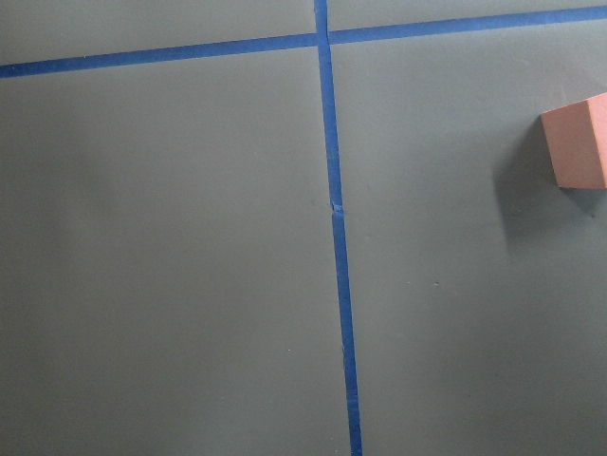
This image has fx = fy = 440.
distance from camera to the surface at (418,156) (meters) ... 0.349
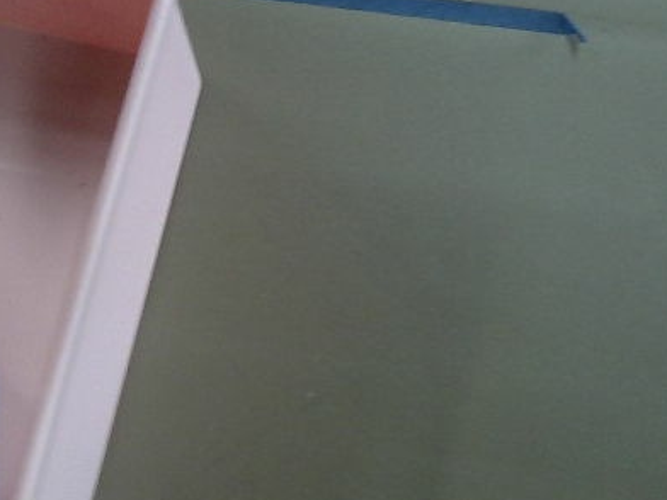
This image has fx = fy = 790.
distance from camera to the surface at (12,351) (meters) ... 0.339
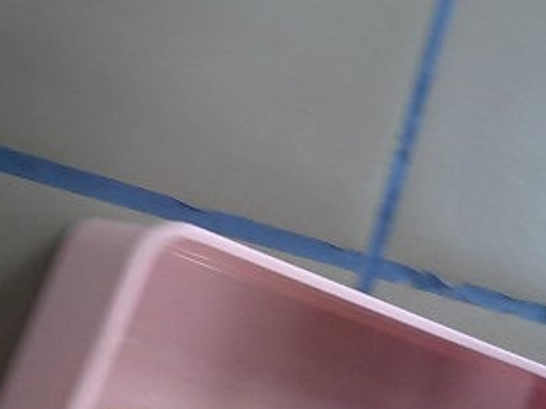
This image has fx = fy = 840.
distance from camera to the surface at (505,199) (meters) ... 0.449
